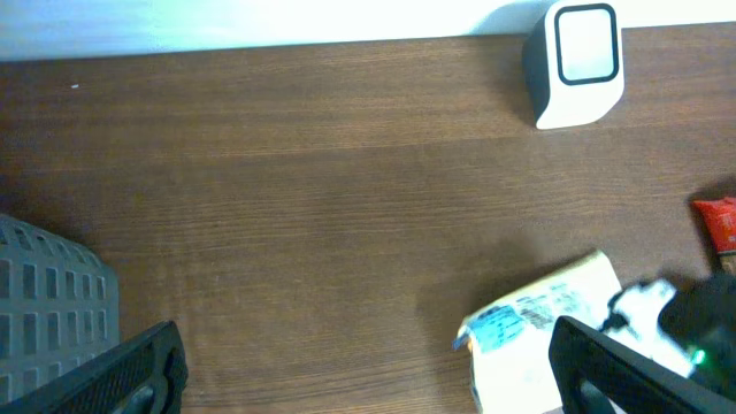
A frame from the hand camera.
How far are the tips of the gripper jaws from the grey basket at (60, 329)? ~32.7 centimetres
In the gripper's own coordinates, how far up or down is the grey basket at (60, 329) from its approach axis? 14.6 centimetres down
